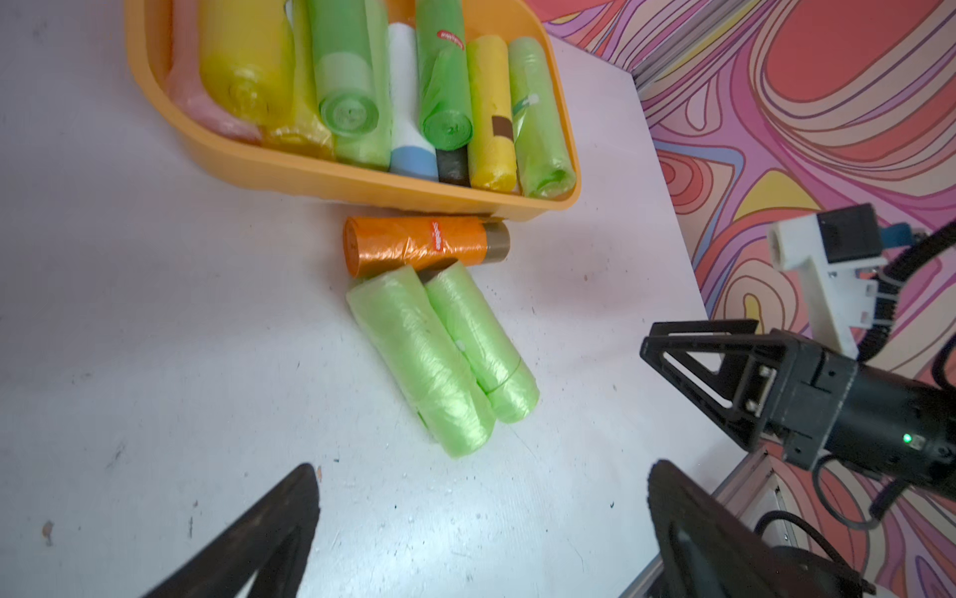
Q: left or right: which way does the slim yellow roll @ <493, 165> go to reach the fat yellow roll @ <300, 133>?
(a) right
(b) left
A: b
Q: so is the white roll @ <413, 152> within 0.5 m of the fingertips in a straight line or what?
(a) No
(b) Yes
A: b
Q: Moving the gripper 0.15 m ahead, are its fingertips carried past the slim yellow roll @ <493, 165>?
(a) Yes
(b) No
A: b
